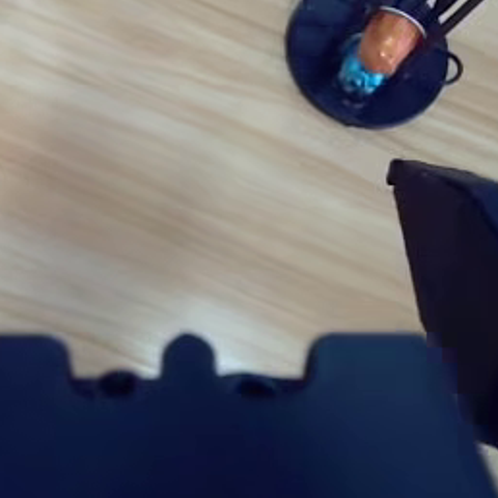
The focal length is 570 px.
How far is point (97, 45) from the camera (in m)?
0.37
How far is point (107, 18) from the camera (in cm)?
37.3
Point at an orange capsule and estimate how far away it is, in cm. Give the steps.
Location: (392, 33)
Edge pixels: (366, 30), (407, 54)
Span in pixels = √((407 − 366)² + (54 − 30)²) = 48 px
Real span ≈ 2.6 cm
Depth = focal length × real span / span in pixels = 570 × 2.6 / 48 = 30.9 cm
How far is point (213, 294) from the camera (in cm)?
34.6
